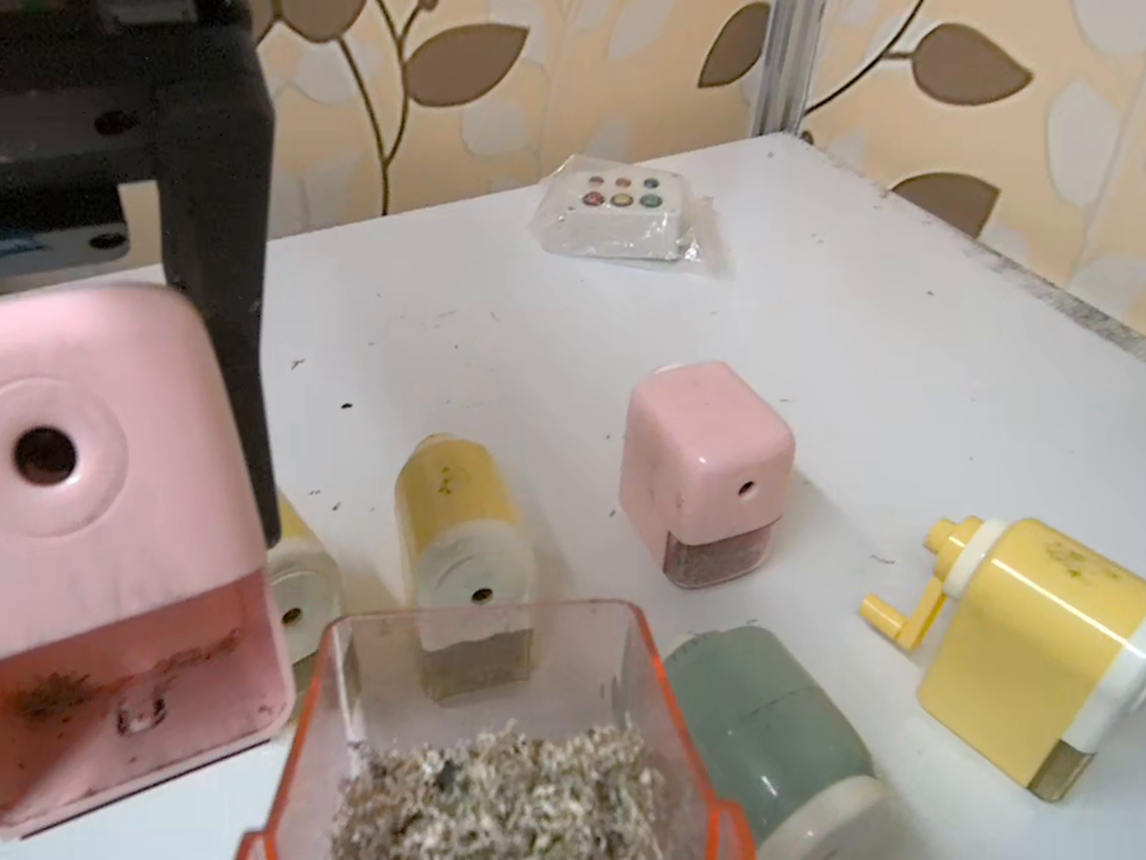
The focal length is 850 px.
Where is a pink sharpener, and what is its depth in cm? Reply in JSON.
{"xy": [707, 470], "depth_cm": 36.1}
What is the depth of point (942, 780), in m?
0.337
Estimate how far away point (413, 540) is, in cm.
32.4
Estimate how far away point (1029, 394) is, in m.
0.523
